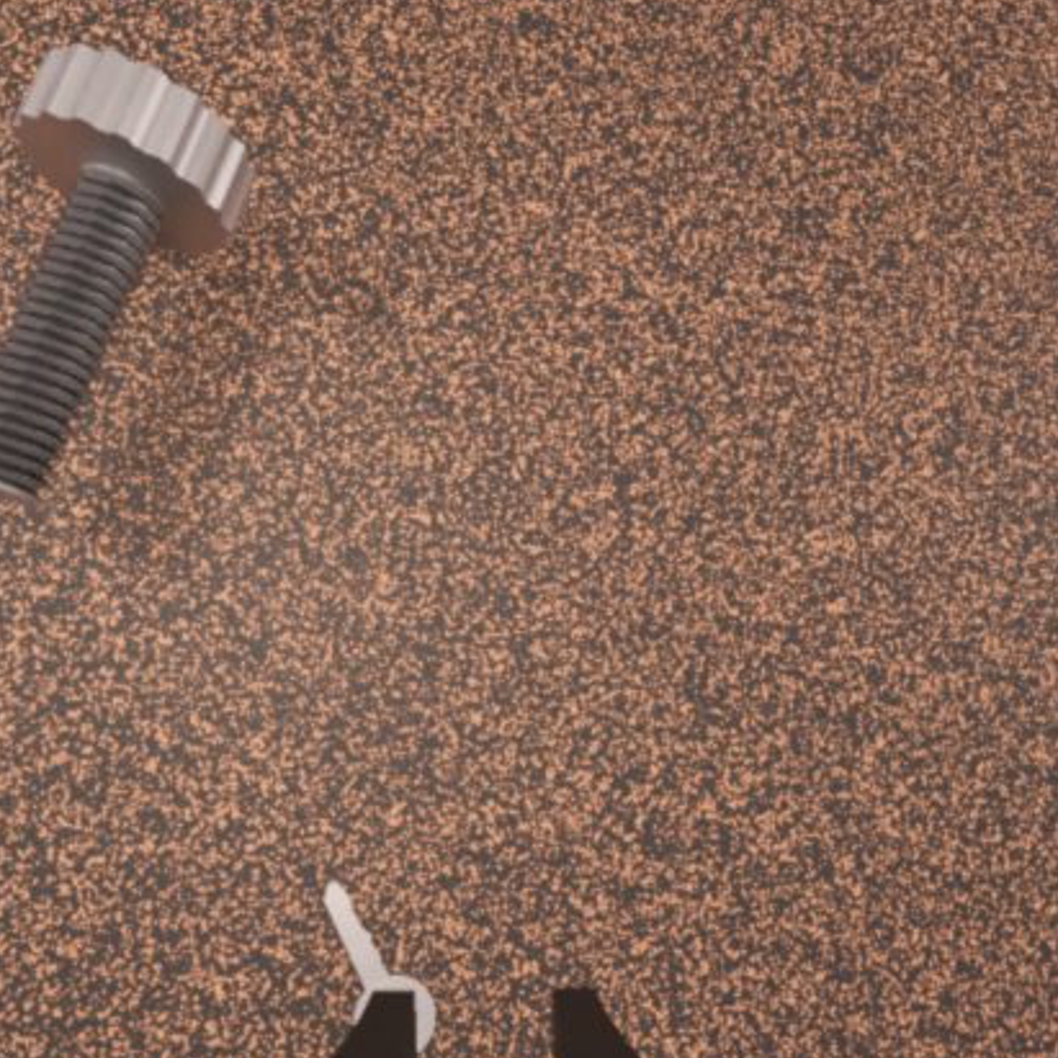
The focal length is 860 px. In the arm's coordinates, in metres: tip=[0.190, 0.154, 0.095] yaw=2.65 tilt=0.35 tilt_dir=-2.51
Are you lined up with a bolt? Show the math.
Bolt: pixel (96, 248)
Spot straight below the gripper: (434, 901)
Offset right in the picture ≈ -0.075 m
Offset up in the picture ≈ 0.142 m
Picture right, in the arm's axes = (cos(yaw), sin(yaw)) = (cos(2.65), sin(2.65)) = (-0.882, 0.472)
Picture up, in the arm's axes = (-sin(yaw), cos(yaw)) = (-0.472, -0.882)
Move = offset right × picture right + offset up × picture up = -0.075 × (-0.882, 0.472) + 0.142 × (-0.472, -0.882) = (-0.001, -0.161) m
New position = tip + move = (0.190, 0.154) + (-0.001, -0.161) = (0.189, -0.007) m
Length of the move = √((-0.001)² + (-0.161)²) = 0.161 m
Lined up (within 0.02 m)? 0.161 ≥ 0.02, so no
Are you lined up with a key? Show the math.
Key: pixel (374, 966)
Spot straight below the gripper: (434, 901)
Offset right in the picture ≈ -0.014 m
Offset up in the picture ≈ -0.013 m
Picture right, in the arm's axes = (cos(yaw), sin(yaw)) = (cos(2.65), sin(2.65)) = (-0.882, 0.472)
Picture up, in the arm's axes = (-sin(yaw), cos(yaw)) = (-0.472, -0.882)
Move = offset right × picture right + offset up × picture up = -0.014 × (-0.882, 0.472) + (-0.013) × (-0.472, -0.882) = (0.018, 0.005) m
New position = tip + move = (0.190, 0.154) + (0.018, 0.005) = (0.208, 0.159) m
Length of the move = √(0.018² + 0.005²) = 0.019 m
Lined up (within 0.02 m)? 0.019 < 0.02, so yes
